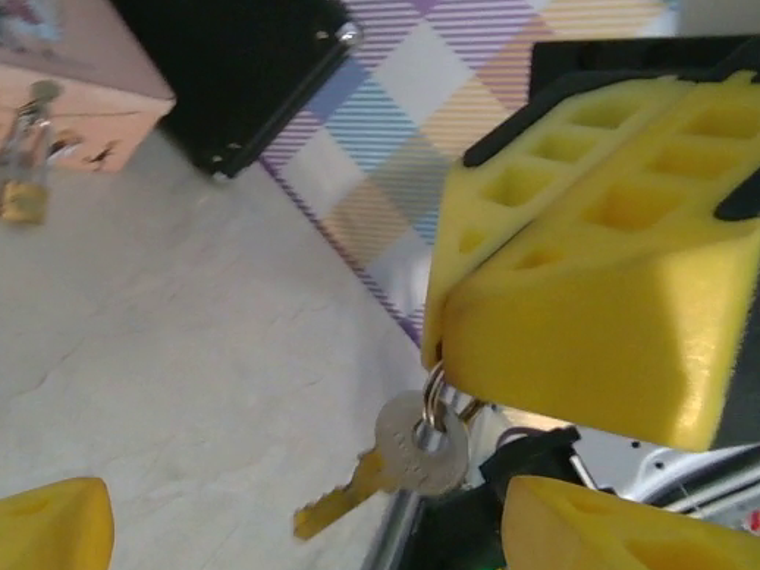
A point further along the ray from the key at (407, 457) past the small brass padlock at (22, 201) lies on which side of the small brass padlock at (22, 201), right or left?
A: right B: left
B
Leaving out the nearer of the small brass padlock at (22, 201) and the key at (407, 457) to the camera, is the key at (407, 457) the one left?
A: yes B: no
B
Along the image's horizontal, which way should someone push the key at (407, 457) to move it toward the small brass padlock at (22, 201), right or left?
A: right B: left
B
